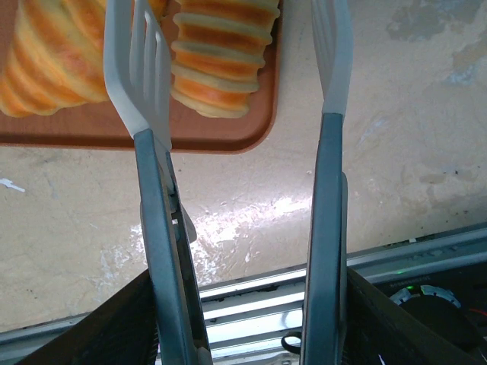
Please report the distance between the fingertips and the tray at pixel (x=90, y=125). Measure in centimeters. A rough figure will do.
Something like 21cm.
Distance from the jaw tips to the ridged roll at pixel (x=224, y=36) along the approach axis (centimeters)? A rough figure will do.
About 13cm, forward only.
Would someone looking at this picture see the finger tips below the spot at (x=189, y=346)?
No.
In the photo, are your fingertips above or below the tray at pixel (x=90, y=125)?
The fingertips appear below the tray at pixel (x=90, y=125) in the photo.
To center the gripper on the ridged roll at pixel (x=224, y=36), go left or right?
Pretty sure it's left.
